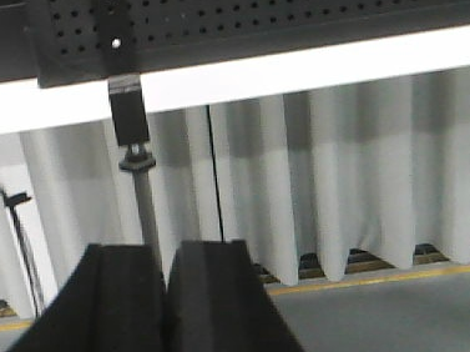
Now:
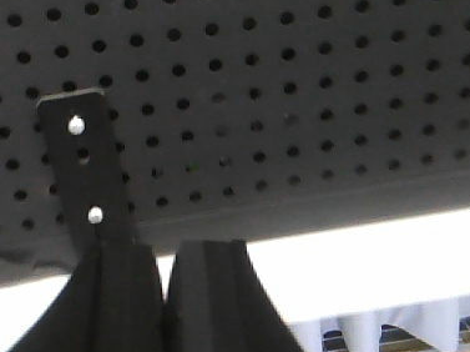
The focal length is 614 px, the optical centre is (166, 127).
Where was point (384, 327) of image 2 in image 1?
[353, 251]
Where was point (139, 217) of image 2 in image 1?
[138, 47]
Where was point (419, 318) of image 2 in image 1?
[380, 240]
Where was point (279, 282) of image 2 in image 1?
[212, 82]
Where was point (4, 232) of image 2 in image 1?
[69, 53]
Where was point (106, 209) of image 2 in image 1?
[122, 39]
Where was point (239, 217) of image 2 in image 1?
[192, 49]
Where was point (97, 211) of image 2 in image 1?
[117, 41]
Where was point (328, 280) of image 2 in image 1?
[238, 80]
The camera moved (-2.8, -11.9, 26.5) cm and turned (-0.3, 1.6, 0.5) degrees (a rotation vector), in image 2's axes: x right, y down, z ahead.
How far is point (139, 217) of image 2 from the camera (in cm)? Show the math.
Match in image 1: (138, 47)
Lens distortion: small
With the camera's turn undone = (138, 47) rotated by (0.3, -1.6, -0.5) degrees = (120, 44)
Shift in y = 44 − 217 = -173 px
Pixels from centre = 44 − 127 = -83 px
Depth = (focal length × move down − pixels from centre × move ahead) ÷ shift = (614 × (-11.9) − (-83) × 26.5) ÷ (-173) = (-7306.6 − (-2199.5)) ÷ (-173) = -5107.1 ÷ (-173) = 29.5 cm
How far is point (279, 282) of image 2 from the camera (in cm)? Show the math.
Match in image 1: (212, 82)
Lens distortion: small
With the camera's turn undone = (212, 82) rotated by (0.3, -1.6, -0.5) degrees = (194, 79)
Shift in y = 79 − 282 = -203 px
Pixels from centre = 79 − 127 = -48 px
Depth = (focal length × move down − pixels from centre × move ahead) ÷ shift = (614 × (-11.9) − (-48) × 26.5) ÷ (-203) = (-7306.6 − (-1272)) ÷ (-203) = -6034.6 ÷ (-203) = 29.7 cm
